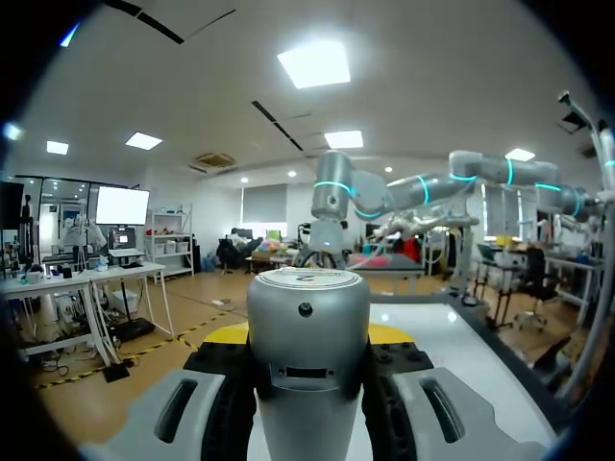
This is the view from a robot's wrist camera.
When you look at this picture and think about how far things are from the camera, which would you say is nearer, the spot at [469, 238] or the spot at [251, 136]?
Checking the spot at [469, 238] against the spot at [251, 136], the one with less depth is the spot at [469, 238].
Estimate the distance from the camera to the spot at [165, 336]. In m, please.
The spot at [165, 336] has a depth from the camera of 1.47 m.
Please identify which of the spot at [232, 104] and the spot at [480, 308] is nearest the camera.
Between the spot at [232, 104] and the spot at [480, 308], the one closer to the camera is the spot at [480, 308].
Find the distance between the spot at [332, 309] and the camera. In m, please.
In camera coordinates, the spot at [332, 309] has a depth of 0.07 m.
